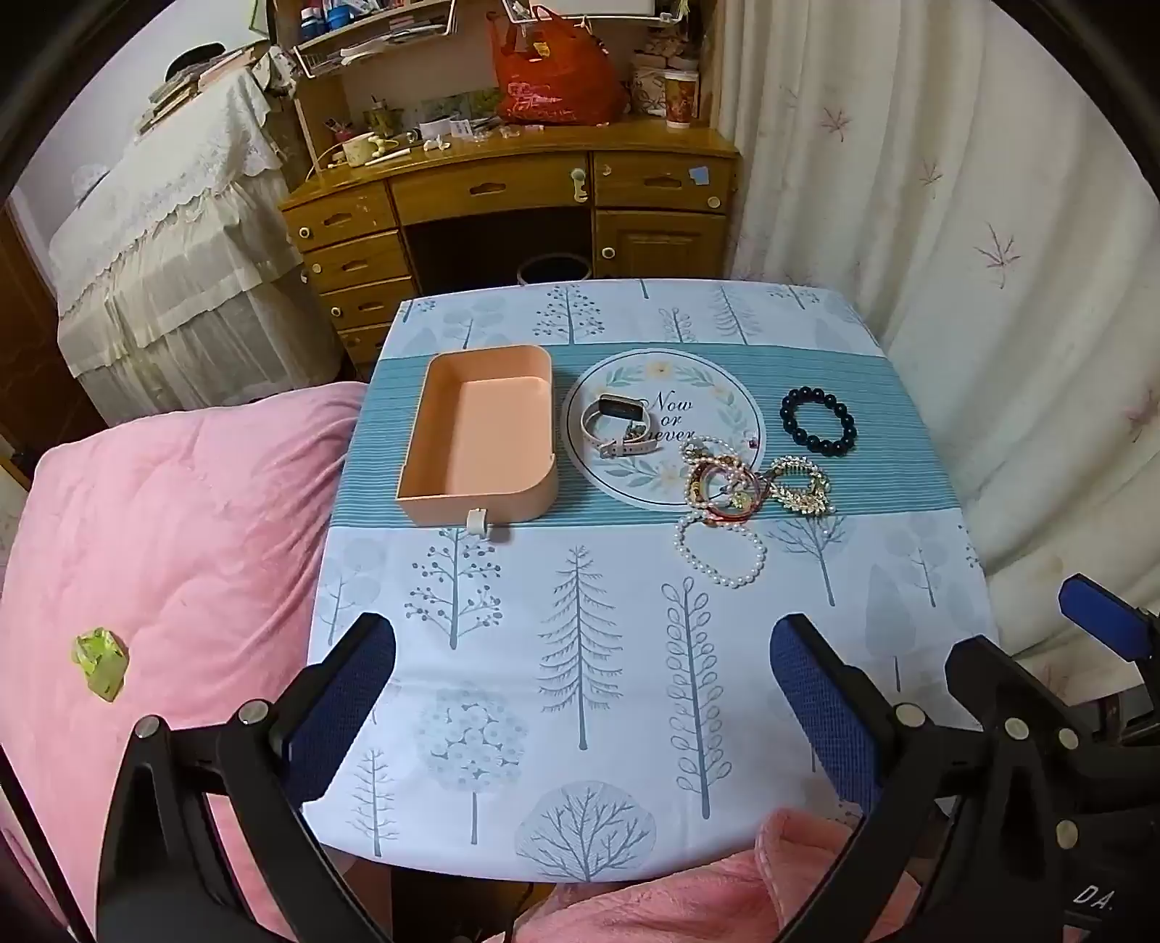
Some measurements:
Question: How wide should I open the fingers to get around the peach tray?
Answer: 13.6 centimetres

Question: From the camera, how far is the pink quilt at (207, 512)?
Answer: 54.7 centimetres

